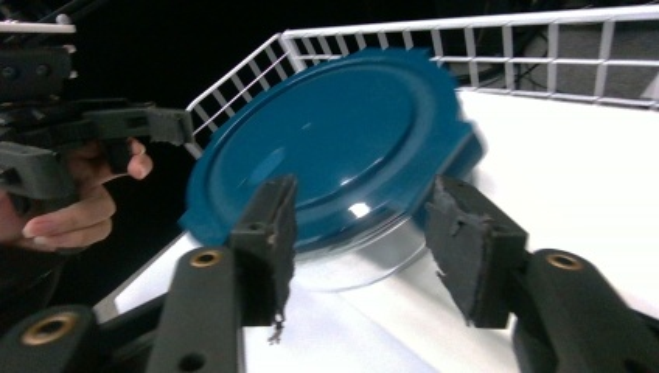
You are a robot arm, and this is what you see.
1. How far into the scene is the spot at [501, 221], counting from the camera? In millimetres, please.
73
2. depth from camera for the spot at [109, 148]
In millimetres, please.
260
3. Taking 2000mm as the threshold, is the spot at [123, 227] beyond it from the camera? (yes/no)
No.
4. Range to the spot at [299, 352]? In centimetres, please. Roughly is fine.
38
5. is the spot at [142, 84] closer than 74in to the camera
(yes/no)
Yes.
